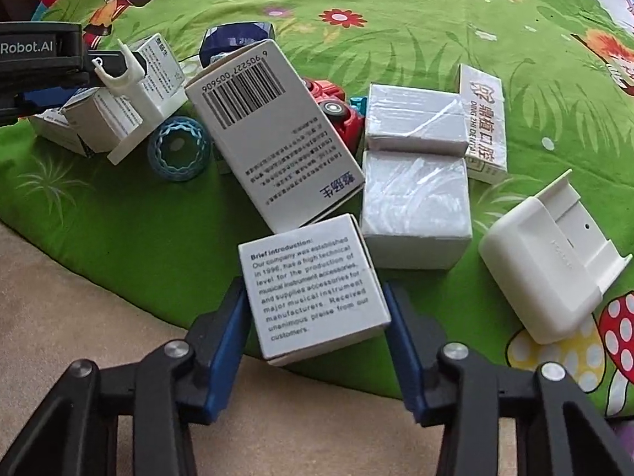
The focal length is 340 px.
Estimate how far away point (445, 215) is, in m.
0.12
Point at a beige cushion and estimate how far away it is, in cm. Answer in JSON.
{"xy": [314, 474], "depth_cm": 9.9}
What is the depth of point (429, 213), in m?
0.12
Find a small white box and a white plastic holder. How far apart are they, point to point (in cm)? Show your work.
Small white box: at (314, 290), depth ≈ 10.2 cm
White plastic holder: at (549, 257), depth ≈ 11.8 cm
Offset in the image plane ≈ 10.0 cm
Depth offset = 11.8 - 10.2 = 1.6 cm
Distance = sqrt(offset in the image plane^2 + depth offset^2) = sqrt(10.0^2 + 1.6^2) = 10.1 cm
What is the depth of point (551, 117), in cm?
19.2
